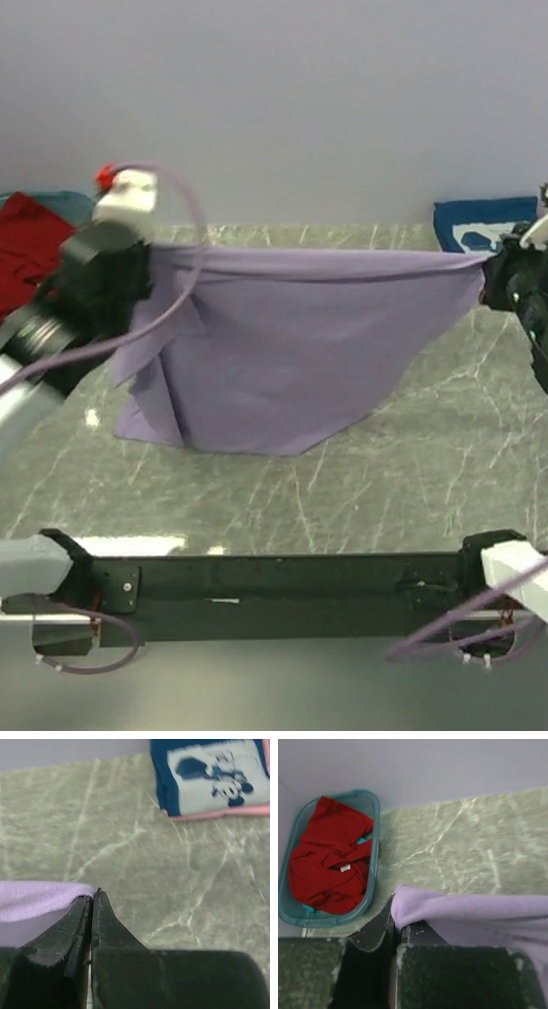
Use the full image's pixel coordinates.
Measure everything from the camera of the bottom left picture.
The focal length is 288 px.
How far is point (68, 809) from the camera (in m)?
0.613
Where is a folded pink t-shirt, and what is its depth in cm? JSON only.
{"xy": [244, 808], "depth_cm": 52.9}
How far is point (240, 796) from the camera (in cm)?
51.4
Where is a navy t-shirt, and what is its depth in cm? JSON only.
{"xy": [215, 762], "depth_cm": 54.5}
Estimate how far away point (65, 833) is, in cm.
59.2
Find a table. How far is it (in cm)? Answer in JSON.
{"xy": [10, 820], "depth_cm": 62.2}
